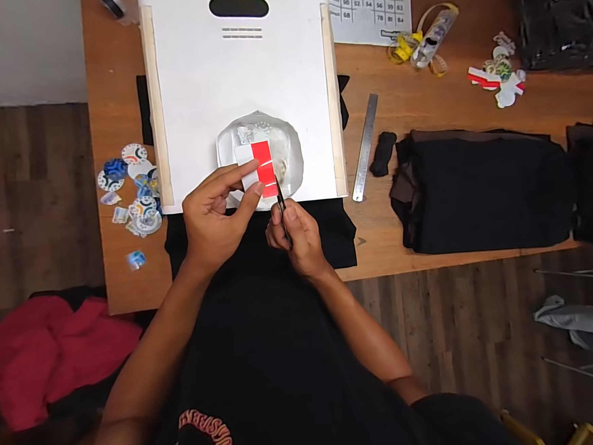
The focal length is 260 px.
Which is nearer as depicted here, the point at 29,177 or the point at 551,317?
the point at 29,177

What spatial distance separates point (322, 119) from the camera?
57.4 cm

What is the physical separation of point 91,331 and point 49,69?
5.623 feet

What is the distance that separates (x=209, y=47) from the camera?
0.54 metres

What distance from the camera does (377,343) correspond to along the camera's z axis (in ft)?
1.37

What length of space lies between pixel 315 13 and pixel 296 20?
1.86 inches

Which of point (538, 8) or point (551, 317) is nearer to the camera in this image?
point (538, 8)

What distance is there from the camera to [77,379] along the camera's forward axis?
717 millimetres

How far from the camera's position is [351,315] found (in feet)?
1.36

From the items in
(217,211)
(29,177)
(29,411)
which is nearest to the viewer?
(217,211)

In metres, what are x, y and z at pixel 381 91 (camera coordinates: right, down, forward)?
(0.258, -0.397, 0.782)

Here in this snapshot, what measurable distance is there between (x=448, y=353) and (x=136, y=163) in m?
2.01

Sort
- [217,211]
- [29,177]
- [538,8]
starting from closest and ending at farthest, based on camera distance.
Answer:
[217,211] < [538,8] < [29,177]

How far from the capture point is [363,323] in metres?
0.42

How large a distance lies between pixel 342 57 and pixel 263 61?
1.098 ft

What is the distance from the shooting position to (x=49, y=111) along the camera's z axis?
134.6cm

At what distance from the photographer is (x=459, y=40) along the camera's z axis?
2.930 ft

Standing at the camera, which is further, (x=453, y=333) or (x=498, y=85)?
(x=453, y=333)

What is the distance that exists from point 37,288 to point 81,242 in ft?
0.96

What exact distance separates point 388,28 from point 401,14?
0.200 ft

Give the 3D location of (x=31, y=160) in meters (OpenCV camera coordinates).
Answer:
(-1.371, -0.319, 1.336)

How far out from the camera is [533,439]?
1.56 meters

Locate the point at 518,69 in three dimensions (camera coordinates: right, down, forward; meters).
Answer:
(0.731, -0.503, 0.851)
